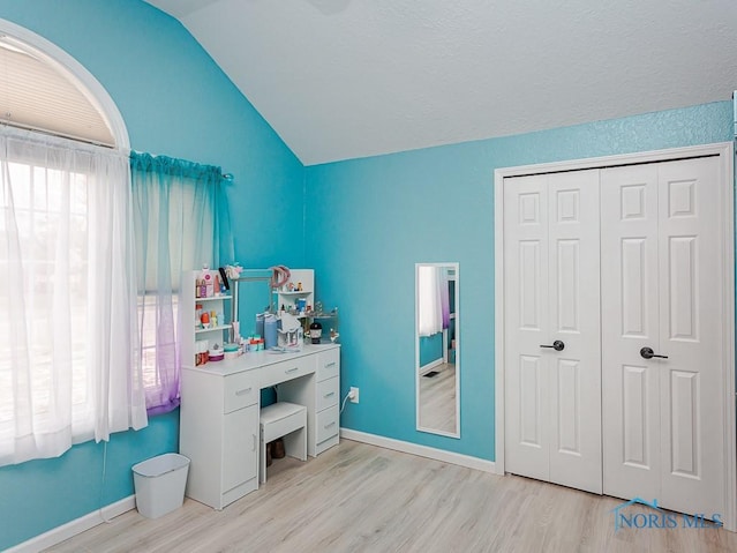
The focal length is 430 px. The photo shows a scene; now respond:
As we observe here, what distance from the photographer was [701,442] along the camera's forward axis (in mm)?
2465

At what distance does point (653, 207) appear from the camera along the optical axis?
2586 mm

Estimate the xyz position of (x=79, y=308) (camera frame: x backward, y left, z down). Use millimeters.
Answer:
(-2330, 1566, 175)

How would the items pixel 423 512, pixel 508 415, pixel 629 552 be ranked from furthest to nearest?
1. pixel 508 415
2. pixel 423 512
3. pixel 629 552

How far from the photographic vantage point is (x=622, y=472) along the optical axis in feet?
8.77

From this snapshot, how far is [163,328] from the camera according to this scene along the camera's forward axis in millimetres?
2706

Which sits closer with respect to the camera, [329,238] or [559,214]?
[559,214]

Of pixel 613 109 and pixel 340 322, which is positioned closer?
pixel 613 109

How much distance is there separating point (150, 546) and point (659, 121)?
3682 millimetres

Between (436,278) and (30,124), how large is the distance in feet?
8.61

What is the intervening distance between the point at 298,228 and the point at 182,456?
206 cm

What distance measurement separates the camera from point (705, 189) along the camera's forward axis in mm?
2459

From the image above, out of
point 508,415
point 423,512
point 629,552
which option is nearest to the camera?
point 629,552

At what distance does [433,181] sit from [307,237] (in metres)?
1.31

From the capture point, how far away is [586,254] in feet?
9.12

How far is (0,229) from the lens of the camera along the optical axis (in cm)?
202

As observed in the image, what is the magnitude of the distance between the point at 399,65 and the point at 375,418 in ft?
8.78

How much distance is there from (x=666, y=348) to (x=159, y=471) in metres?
3.10

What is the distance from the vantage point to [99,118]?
2.46 metres

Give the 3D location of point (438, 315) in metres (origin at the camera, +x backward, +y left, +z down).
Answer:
(-3.32, -0.54, 0.30)

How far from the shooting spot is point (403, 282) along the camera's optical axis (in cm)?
349

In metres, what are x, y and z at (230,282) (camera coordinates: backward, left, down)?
(-3.15, 1.01, 0.04)

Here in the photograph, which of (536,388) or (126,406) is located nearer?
(126,406)
